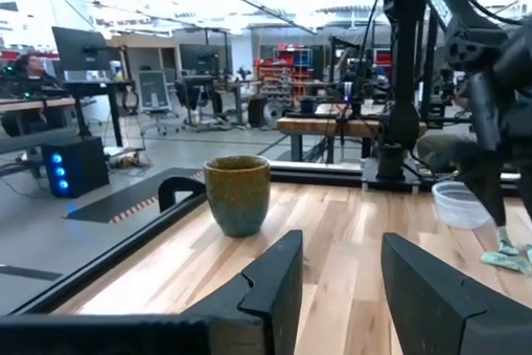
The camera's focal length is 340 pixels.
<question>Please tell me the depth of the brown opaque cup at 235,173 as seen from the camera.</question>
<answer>49.1 cm</answer>
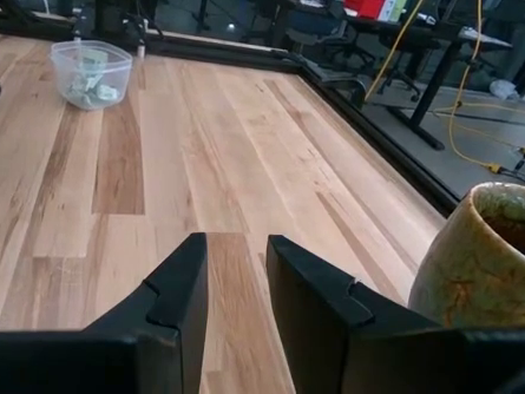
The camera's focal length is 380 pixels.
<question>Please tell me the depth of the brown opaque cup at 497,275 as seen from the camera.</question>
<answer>17.7 cm</answer>
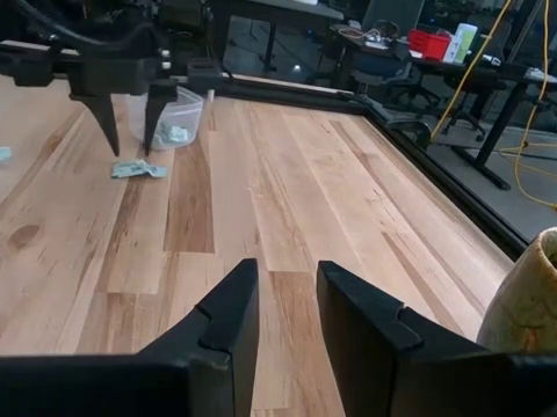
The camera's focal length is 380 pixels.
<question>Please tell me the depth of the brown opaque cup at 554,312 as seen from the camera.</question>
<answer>18.0 cm</answer>
